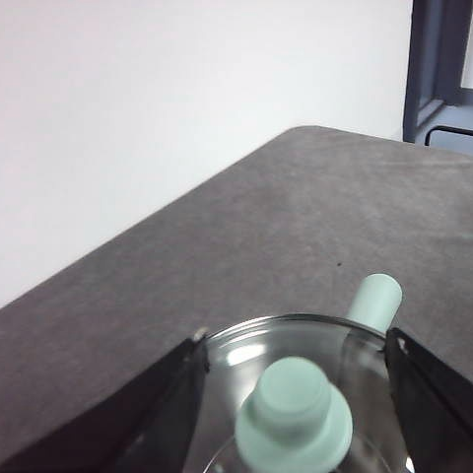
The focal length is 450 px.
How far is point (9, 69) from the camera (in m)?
0.44
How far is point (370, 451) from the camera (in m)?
0.26
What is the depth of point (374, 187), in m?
0.68
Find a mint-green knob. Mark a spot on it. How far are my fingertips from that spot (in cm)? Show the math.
Where the fingertips would meet: at (299, 344), depth ~ 12.3 cm
Mint-green knob: at (294, 423), depth ~ 17.2 cm
Forward = object depth - fingertip depth = 17.2 - 12.3 = 4.9 cm
Right of the fingertips ~ -0.2 cm
Down from the fingertips ~ 4.2 cm
Total distance = sqrt(forward**2 + right**2 + down**2) = sqrt(4.9**2 + (-0.2)**2 + 4.2**2) = 6.5 cm
